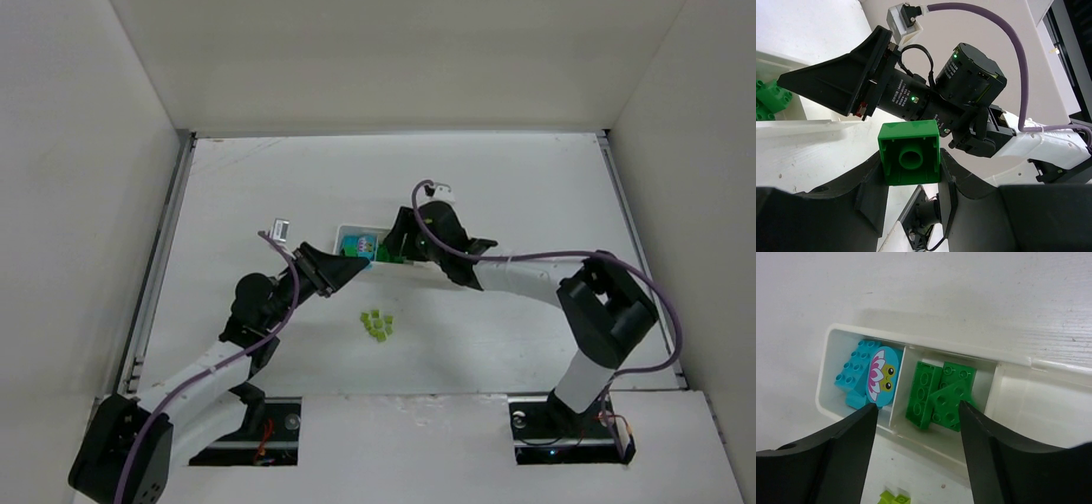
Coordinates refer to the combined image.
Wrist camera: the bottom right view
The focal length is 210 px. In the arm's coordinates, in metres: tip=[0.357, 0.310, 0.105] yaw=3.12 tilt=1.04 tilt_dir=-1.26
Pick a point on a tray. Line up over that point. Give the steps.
Tray: at (829, 365)
Where the gripper would land: (943, 403)
Error right in the picture ≈ -0.122 m
Error up in the picture ≈ 0.041 m
Picture right, in the arm's axes = (cos(yaw), sin(yaw)) = (cos(3.12), sin(3.12)) = (-1.000, 0.022)
Picture up, in the arm's axes = (-sin(yaw), cos(yaw)) = (-0.022, -1.000)
Move = error right · picture right + error up · picture up = -0.122 · (-1.000, 0.022) + 0.041 · (-0.022, -1.000) = (0.121, -0.044) m
Target = tip + move = (0.357, 0.310) + (0.121, -0.044) = (0.478, 0.266) m
Length of the move = √(0.121² + (-0.044)²) = 0.129 m
Lined up before moving (within 0.02 m)? 0.129 ≥ 0.02, so no
